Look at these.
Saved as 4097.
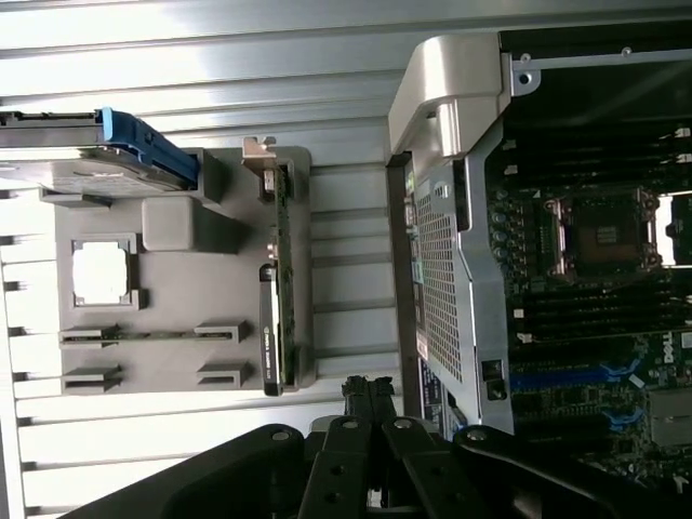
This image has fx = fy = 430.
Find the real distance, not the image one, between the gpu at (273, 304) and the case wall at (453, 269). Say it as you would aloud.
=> Five inches
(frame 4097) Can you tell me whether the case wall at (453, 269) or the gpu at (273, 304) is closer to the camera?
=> The case wall
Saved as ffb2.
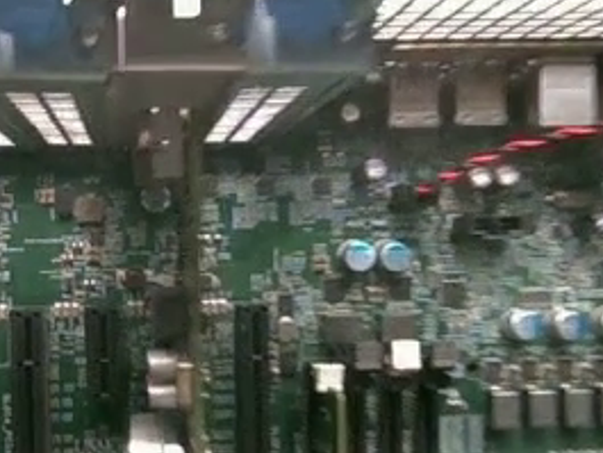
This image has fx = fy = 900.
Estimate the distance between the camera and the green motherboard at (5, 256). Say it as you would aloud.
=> Nine inches
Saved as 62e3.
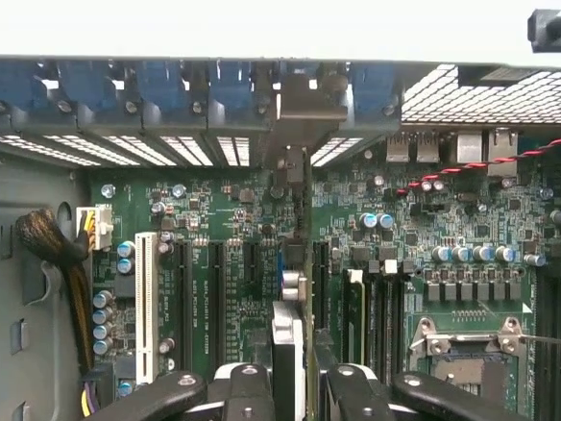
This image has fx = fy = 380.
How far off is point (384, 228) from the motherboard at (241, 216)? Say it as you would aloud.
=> Three inches
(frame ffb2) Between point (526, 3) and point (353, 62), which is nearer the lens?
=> Point (353, 62)
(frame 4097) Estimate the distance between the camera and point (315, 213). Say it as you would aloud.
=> Fifteen inches
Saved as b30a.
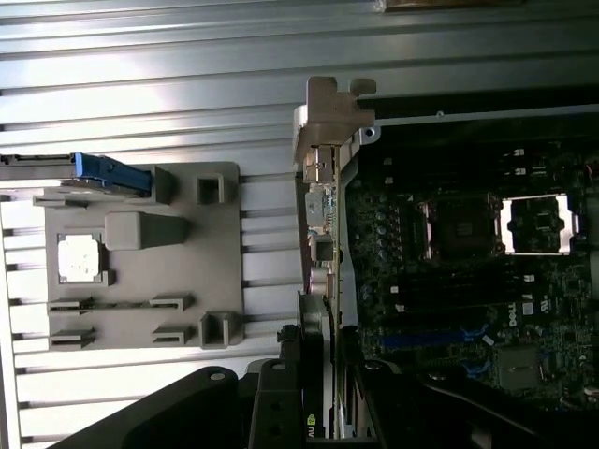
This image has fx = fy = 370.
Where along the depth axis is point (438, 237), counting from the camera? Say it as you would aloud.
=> Sixteen inches
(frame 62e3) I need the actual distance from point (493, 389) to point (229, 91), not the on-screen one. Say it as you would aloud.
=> Ten inches
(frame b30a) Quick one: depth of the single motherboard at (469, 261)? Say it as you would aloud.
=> Sixteen inches
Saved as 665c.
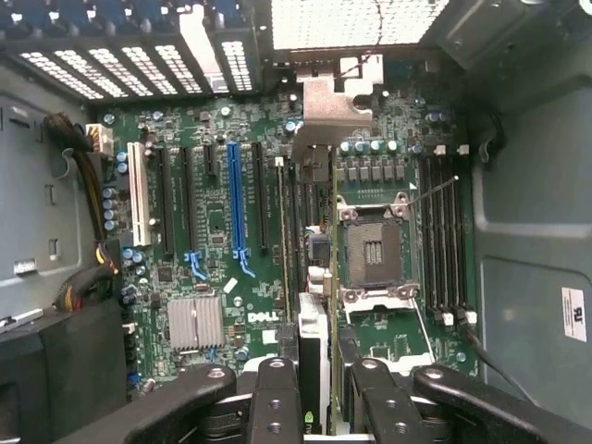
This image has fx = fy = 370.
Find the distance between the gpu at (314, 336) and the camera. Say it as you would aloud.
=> Five inches
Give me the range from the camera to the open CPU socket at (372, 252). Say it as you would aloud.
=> Thirteen inches
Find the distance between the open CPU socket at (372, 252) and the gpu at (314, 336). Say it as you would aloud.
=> Eight inches
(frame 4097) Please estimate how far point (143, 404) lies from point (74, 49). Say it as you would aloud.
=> Twelve inches
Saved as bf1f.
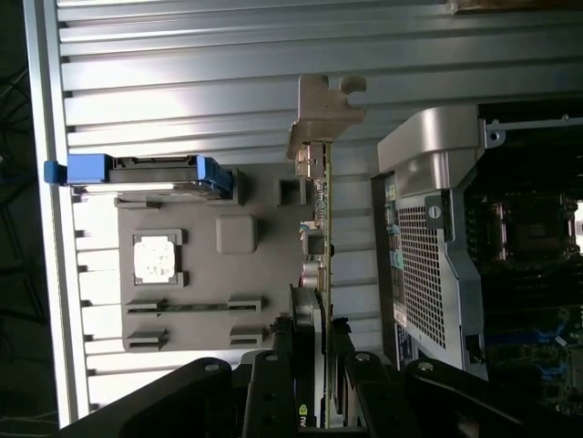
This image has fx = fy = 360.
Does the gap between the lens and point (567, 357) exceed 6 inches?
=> Yes
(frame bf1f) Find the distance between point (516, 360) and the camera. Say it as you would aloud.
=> Sixteen inches
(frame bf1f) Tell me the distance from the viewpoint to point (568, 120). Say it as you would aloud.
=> Ten inches
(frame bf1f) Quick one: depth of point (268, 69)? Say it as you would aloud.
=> Sixteen inches
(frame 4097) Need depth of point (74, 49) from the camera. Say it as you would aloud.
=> Fourteen inches
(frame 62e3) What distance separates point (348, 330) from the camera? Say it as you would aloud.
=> Nine inches
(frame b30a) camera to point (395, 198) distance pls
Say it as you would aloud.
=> Sixteen inches
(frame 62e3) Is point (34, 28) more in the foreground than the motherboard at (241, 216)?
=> Yes
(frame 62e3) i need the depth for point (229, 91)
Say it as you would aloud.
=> Four inches
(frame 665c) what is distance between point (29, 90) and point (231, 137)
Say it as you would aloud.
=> Six inches
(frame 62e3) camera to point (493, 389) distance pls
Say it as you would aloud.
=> Nine inches
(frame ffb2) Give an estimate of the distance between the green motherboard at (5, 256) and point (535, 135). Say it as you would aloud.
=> Six inches
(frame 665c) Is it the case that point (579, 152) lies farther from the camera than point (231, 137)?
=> No
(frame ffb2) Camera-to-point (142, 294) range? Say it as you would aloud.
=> Ten inches
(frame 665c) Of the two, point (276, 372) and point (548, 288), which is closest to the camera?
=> Point (276, 372)
